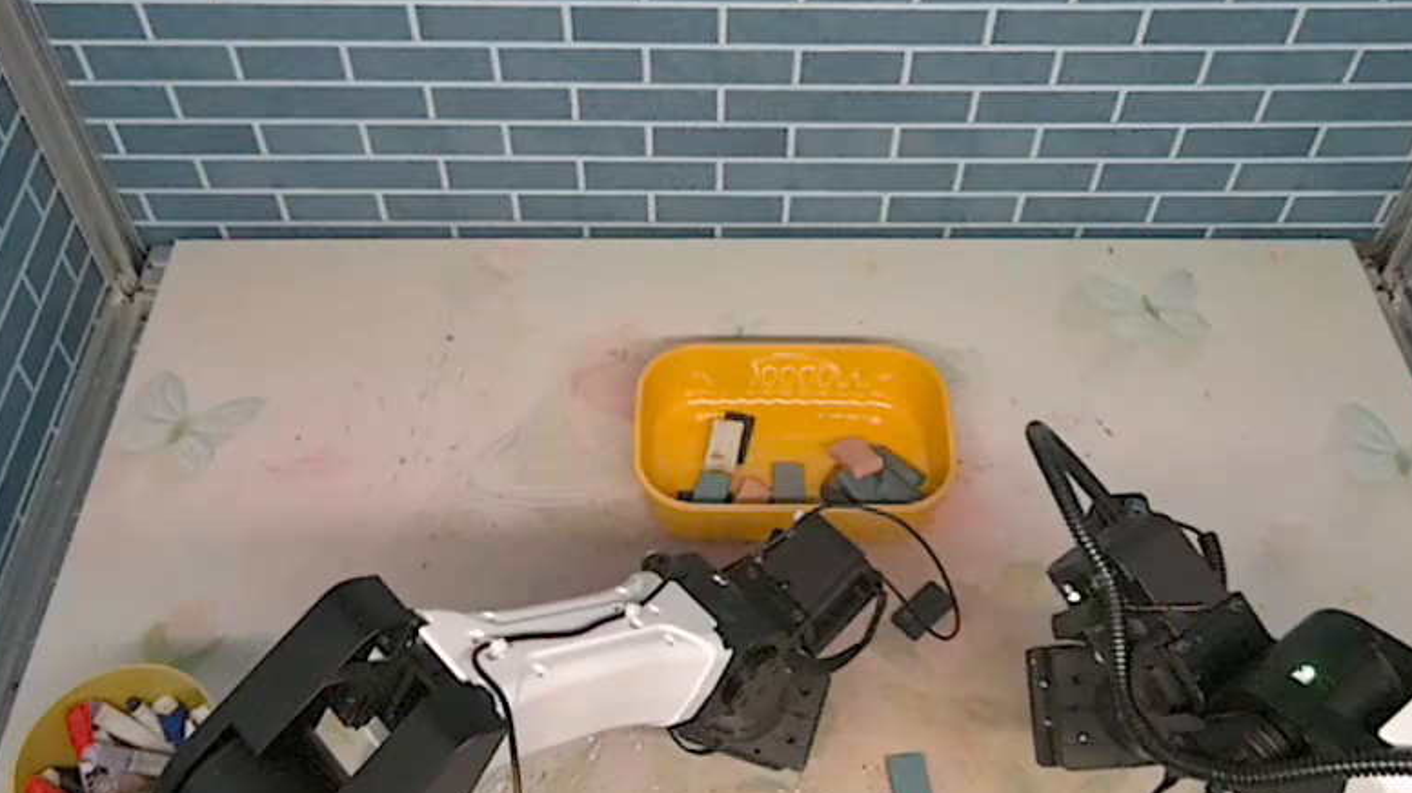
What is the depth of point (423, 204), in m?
1.237
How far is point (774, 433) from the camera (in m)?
1.112
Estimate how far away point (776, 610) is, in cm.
74.5
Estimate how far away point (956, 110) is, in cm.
114.6
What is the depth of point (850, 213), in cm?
124.3
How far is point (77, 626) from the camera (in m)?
1.000
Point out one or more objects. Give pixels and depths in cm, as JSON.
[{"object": "yellow cup of pens", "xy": [95, 792], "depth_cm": 78.1}, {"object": "black eraser", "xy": [930, 602], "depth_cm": 99.3}, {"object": "yellow plastic storage box", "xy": [806, 397], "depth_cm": 112.4}]
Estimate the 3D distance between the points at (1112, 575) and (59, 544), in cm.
82.8
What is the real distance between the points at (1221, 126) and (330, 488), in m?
0.813
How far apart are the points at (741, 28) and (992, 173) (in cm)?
27.7
